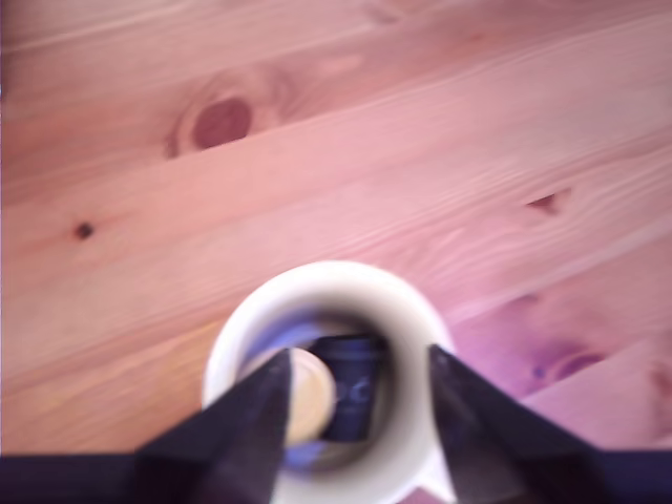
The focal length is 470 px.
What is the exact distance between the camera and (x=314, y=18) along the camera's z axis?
0.971 feet

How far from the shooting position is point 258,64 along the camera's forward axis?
0.926 ft

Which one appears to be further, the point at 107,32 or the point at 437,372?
the point at 107,32

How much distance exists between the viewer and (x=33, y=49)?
0.271 m

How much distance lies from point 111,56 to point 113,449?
0.213 metres

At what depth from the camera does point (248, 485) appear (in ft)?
0.296

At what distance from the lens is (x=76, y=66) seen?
0.885 feet

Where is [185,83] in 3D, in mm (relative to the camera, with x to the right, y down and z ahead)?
(-88, -99, 274)

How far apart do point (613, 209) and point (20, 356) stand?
0.321 metres

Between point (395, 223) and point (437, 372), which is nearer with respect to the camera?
point (437, 372)

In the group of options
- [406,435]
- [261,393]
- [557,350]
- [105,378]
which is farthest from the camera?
[557,350]

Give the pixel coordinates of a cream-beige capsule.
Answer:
[309,395]

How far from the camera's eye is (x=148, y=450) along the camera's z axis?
0.252 feet

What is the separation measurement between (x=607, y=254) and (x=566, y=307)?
0.042m

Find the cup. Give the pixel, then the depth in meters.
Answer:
[336,275], 0.168 meters

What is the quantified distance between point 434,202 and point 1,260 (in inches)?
8.83

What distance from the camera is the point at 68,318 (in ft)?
0.752

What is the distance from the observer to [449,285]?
9.96 inches

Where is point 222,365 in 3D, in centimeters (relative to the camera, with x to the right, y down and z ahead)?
(-3.8, 3.6, 15.5)

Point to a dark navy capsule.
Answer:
(351, 395)
